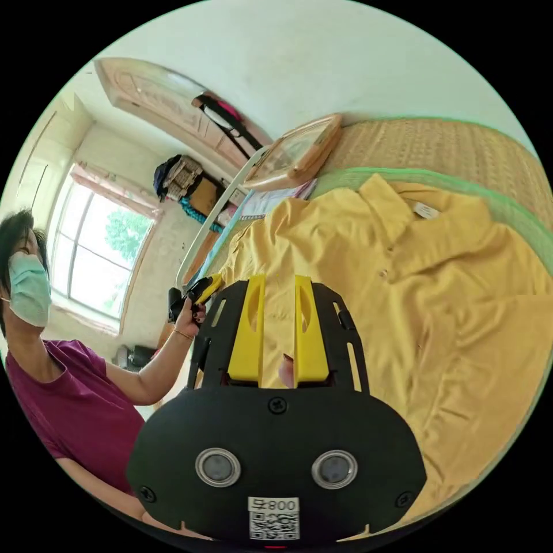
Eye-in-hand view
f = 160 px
**Question:** What's the length of the vector from the spot at pixel (155, 314) to the spot at pixel (150, 193)? (in m) Round it.
**Answer:** 2.5

**Question:** What's the straight distance from the spot at pixel (152, 294) over to the spot at pixel (171, 205)? (in m) Round it.
**Answer:** 1.8

**Question:** Distance, the spot at pixel (282, 309) to the spot at pixel (202, 178)? (in m) Round it.
**Answer:** 2.4

**Question:** Which sits closer to the camera, the spot at pixel (171, 205) or the spot at pixel (282, 309), in this frame?
**Answer:** spot at pixel (282, 309)

